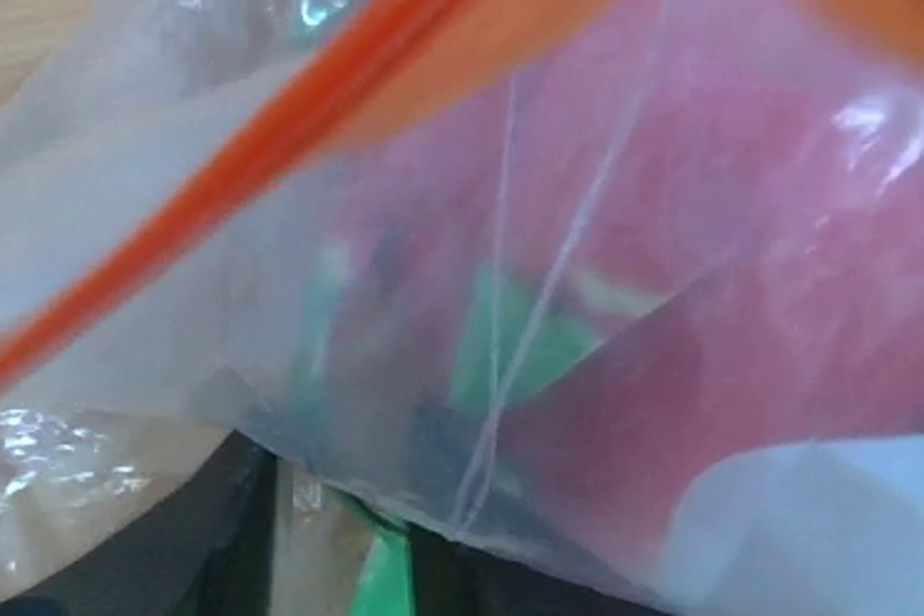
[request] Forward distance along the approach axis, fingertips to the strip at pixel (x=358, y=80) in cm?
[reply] Approx. 5.7 centimetres.
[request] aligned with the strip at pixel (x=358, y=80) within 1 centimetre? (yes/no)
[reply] No.
